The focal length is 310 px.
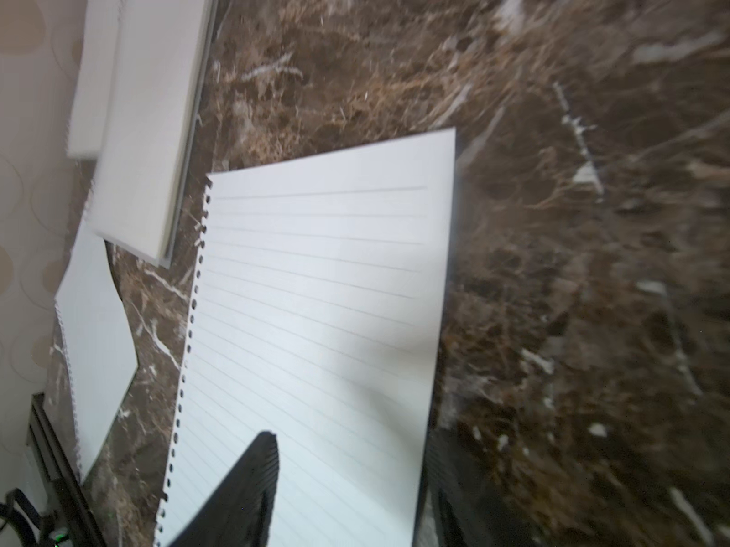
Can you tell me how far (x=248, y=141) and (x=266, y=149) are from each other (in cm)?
2.0

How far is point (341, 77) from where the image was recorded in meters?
0.142

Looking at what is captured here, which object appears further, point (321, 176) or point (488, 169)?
point (321, 176)

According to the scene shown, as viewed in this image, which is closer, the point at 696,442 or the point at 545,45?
the point at 696,442

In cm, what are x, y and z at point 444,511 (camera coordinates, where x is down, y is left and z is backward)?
(6.0, -2.1, -8.4)

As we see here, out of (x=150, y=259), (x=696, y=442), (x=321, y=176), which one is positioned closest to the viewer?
(x=696, y=442)

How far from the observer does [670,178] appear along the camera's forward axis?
0.078 m

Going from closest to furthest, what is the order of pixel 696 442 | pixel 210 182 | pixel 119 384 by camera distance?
pixel 696 442 → pixel 210 182 → pixel 119 384

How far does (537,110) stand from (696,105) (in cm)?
3.4

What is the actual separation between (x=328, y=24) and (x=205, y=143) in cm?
11.6

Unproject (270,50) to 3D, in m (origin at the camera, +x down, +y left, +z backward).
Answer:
(-0.122, 0.056, -0.176)

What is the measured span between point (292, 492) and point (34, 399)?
57.9cm

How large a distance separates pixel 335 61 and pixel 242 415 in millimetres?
176

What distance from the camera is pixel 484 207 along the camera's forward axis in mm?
102

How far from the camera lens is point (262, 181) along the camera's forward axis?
0.168m

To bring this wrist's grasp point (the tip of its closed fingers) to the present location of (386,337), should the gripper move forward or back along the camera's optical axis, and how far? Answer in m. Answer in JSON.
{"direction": "forward", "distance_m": 0.022}

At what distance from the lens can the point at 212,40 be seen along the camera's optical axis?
0.219m

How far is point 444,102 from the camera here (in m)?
0.113

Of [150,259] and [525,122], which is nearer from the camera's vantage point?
[525,122]

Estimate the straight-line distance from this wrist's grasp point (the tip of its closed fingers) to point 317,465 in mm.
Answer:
49

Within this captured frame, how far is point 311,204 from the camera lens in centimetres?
14.6

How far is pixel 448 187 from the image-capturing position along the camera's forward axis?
0.356 ft

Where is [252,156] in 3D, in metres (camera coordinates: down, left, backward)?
(-0.065, 0.067, -0.178)

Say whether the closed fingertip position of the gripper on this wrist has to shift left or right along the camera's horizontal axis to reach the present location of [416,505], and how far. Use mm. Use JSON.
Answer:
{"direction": "right", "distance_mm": 21}

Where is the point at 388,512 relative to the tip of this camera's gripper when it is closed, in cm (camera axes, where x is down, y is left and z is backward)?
(3.1, -1.2, -1.7)

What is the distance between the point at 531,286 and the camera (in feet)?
0.304

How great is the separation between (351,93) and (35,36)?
60.7 cm
